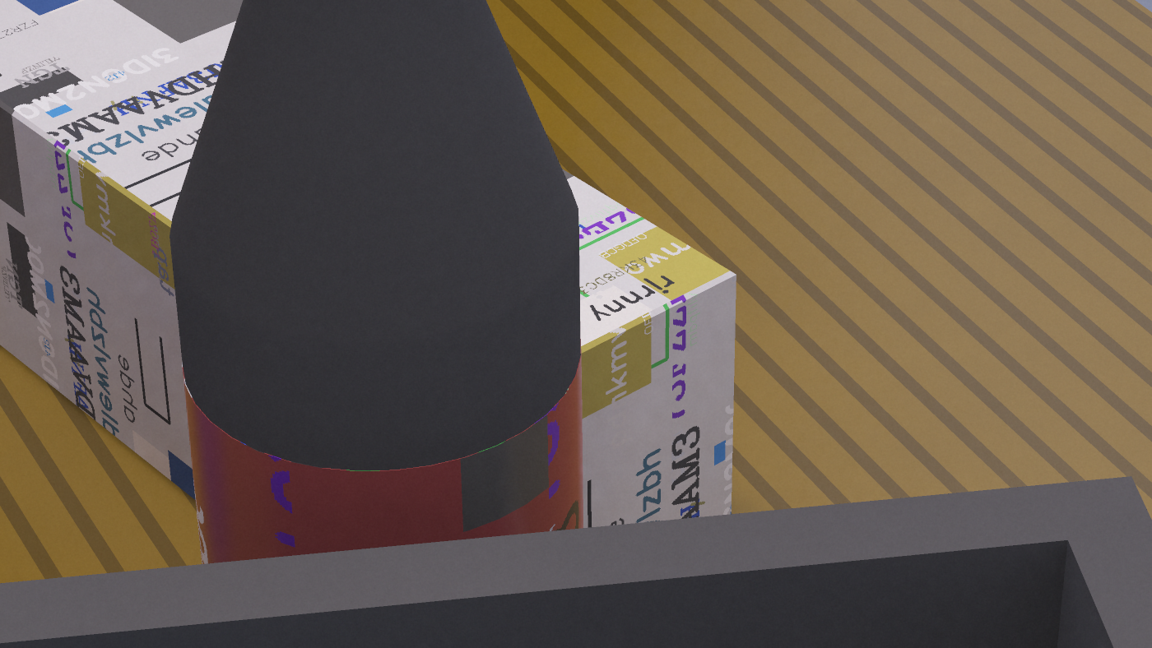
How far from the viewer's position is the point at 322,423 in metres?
0.449

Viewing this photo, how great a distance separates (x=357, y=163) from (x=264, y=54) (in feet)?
0.065

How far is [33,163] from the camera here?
63.1cm

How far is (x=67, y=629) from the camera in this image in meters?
0.413

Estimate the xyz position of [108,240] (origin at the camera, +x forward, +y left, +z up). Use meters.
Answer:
(0.618, 0.091, 0.016)

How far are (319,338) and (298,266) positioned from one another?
0.035 feet

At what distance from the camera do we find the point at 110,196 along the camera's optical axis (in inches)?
24.02

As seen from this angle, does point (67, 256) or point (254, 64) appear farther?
point (67, 256)

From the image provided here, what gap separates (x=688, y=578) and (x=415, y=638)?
0.121 ft

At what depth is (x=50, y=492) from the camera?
637 millimetres

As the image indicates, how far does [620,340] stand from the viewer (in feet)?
1.857

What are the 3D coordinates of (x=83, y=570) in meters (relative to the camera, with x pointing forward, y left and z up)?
(0.617, 0.096, -0.048)

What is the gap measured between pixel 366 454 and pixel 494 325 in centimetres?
2.7

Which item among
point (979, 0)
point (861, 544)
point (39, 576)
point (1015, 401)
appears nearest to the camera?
point (861, 544)

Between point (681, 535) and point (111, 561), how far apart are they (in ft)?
0.721

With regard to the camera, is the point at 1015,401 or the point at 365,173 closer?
the point at 365,173

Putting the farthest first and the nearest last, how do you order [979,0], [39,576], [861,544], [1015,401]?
[979,0], [1015,401], [39,576], [861,544]

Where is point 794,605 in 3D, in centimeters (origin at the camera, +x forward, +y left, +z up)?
(42.5, -2.9, -3.8)

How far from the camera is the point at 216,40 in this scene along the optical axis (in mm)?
652

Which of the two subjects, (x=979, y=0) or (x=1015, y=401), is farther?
(x=979, y=0)

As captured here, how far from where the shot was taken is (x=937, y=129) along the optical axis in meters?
0.749

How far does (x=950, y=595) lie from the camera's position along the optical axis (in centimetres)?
42.8

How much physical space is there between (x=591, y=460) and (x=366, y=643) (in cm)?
16.1
